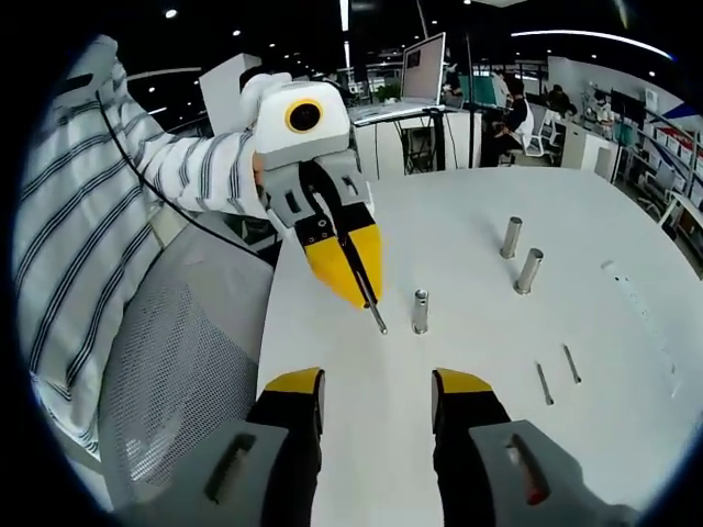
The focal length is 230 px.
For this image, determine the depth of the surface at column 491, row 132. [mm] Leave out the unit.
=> 1814
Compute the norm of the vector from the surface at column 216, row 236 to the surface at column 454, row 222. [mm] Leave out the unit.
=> 413
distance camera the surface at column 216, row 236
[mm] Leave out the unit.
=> 316
